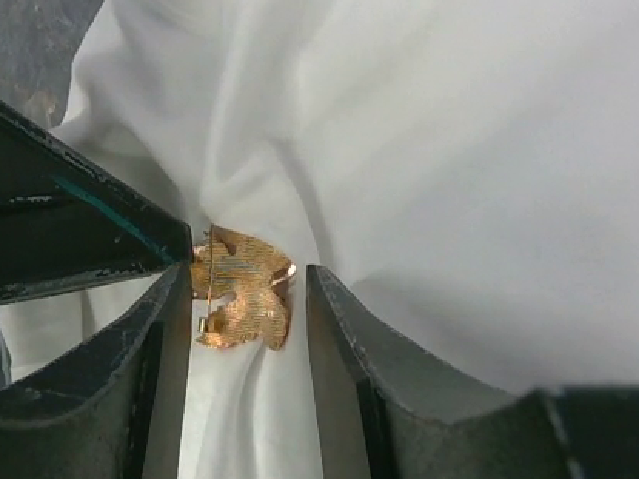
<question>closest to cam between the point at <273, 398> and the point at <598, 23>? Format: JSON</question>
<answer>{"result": "point at <598, 23>"}</answer>
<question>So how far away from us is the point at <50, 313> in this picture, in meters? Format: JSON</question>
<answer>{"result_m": 0.233}</answer>
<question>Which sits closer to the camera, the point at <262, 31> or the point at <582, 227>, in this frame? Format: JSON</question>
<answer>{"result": "point at <582, 227>"}</answer>
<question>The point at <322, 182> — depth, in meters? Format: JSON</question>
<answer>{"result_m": 0.173}</answer>
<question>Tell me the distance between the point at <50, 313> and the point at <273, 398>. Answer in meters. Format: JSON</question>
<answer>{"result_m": 0.116}</answer>
